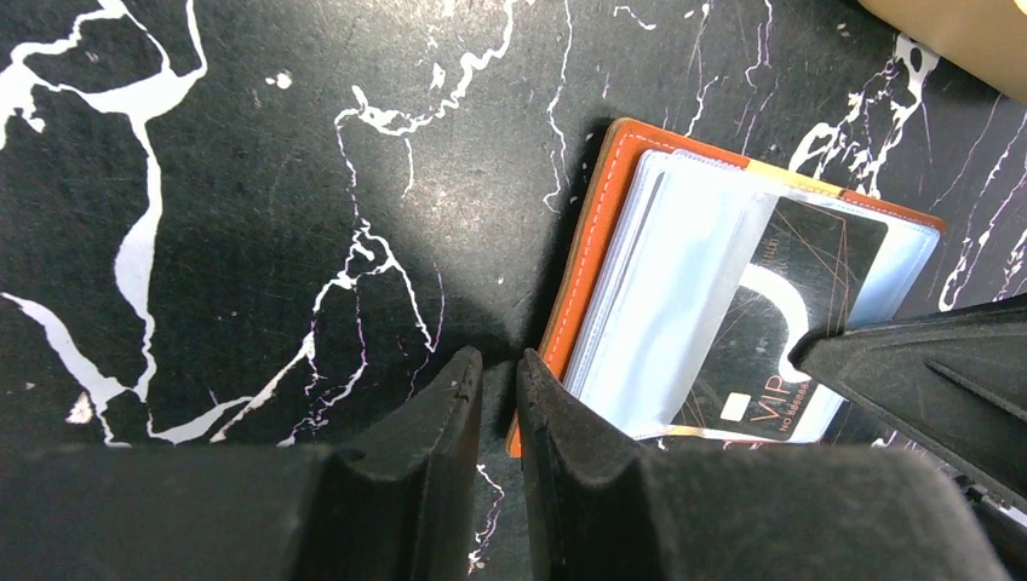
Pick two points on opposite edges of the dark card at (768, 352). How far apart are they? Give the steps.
Real size: about 8.4 cm
Edge pixels: (732, 430), (835, 212)
Size in the image = sqrt((835 - 732)^2 + (430 - 212)^2) = 241 px
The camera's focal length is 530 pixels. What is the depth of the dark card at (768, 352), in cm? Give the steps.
Depth = focal length * real size / size in the image = 530 * 8.4 / 241 = 18.5 cm
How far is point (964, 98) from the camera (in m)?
0.196
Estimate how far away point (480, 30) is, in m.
0.114
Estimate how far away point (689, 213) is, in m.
0.147
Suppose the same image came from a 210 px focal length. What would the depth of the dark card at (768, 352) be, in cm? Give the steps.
Depth = focal length * real size / size in the image = 210 * 8.4 / 241 = 7.3 cm
